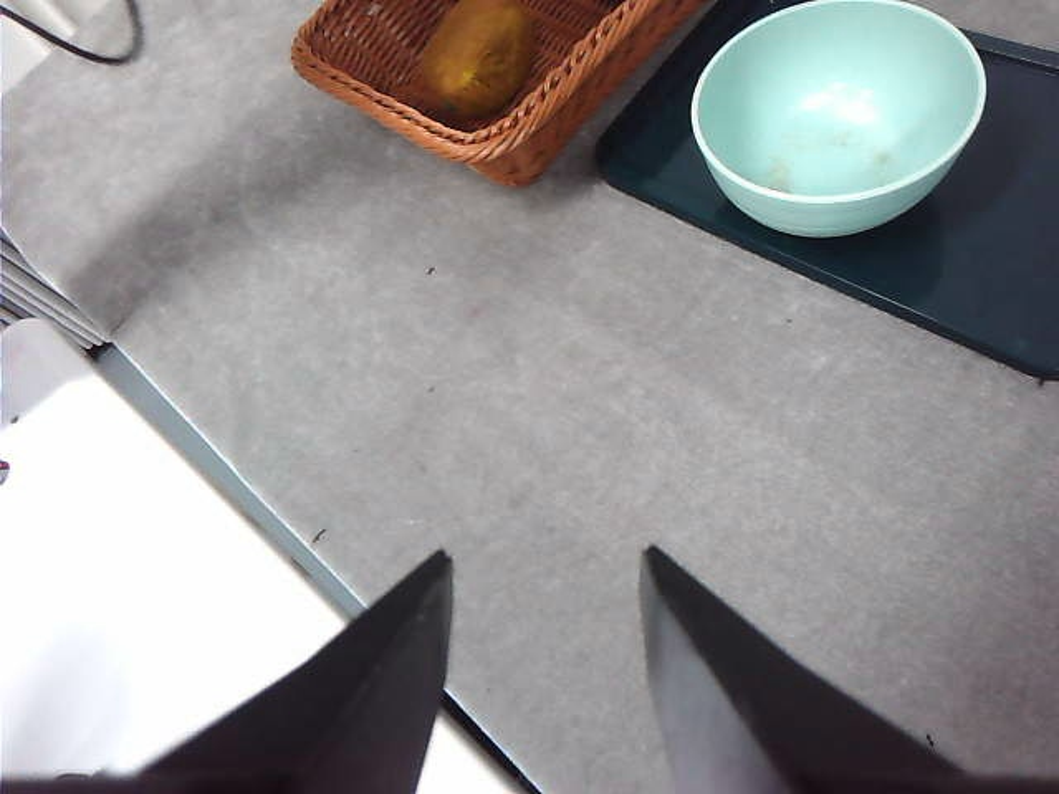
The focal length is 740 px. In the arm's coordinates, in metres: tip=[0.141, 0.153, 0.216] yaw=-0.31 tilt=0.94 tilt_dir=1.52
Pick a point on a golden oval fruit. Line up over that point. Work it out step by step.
Golden oval fruit: at (475, 55)
Going straight down, the gripper lands at: (706, 720)
Gap right in the image ≈ -0.085 m
Gap up in the image ≈ 0.338 m
Image right, in the arm's axes = (cos(yaw), sin(yaw)) = (cos(-0.31), sin(-0.31)) = (0.952, -0.305)
Image up, in the arm's axes = (-sin(yaw), cos(yaw)) = (0.305, 0.952)
Move = gap right * image right + gap up * image up = -0.085 * (0.952, -0.305) + 0.338 * (0.305, 0.952) = (0.022, 0.348) m
Goal = tip + move = (0.141, 0.153) + (0.022, 0.348) = (0.163, 0.501) m
Length of the move = sqrt(0.022^2 + 0.348^2) = 0.349 m
Lined up to begin with (within 0.02 m)? 0.349 >= 0.02, so no
